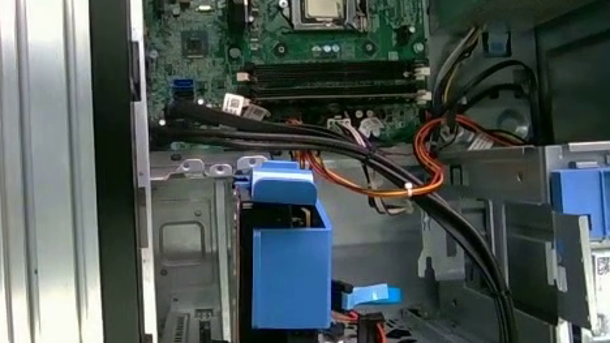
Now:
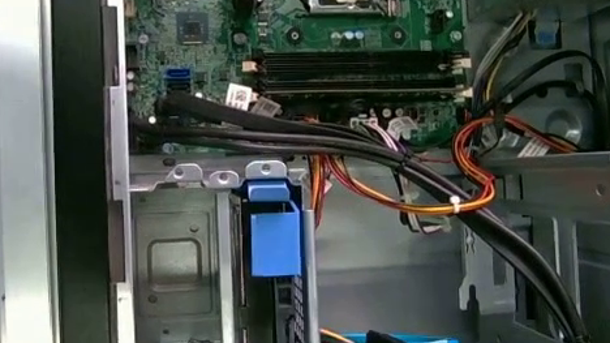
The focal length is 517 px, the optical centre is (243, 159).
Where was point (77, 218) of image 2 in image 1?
[112, 198]
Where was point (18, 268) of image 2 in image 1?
[49, 247]
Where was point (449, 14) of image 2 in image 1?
[411, 30]
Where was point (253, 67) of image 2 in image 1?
[246, 77]
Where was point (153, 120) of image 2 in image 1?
[162, 123]
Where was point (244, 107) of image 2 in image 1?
[237, 112]
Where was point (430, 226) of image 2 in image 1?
[395, 208]
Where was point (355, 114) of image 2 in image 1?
[331, 115]
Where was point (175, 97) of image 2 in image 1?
[181, 104]
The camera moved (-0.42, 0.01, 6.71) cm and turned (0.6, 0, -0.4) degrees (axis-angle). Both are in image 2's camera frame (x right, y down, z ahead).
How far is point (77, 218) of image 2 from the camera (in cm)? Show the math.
Same point in image 1: (112, 198)
Lens distortion: small
Without the rotation = (112, 198) rotated by (-0.6, 0, 0.4) degrees = (112, 203)
Shift in x = 112 - 77 = 35 px
Pixels from centre = 112 - 243 = -131 px
Depth = (focal length · move right - pixels from centre · move ahead) / shift = (517 · (-0.42) - (-131) · 6.71) / 35 = (-217.14 - (-879.01)) / 35 = 661.87 / 35 = 18.9 cm
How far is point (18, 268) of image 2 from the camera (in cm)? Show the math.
Same point in image 1: (49, 247)
Lens distortion: small
Without the rotation = (49, 247) rotated by (-0.6, 0, 0.4) degrees = (48, 251)
Shift in x = 48 - 18 = 30 px
Pixels from centre = 48 - 243 = -195 px
Depth = (focal length · move right - pixels from centre · move ahead) / shift = (517 · (-0.42) - (-195) · 6.71) / 30 = (-217.14 - (-1308.45)) / 30 = 1091.31 / 30 = 36.4 cm
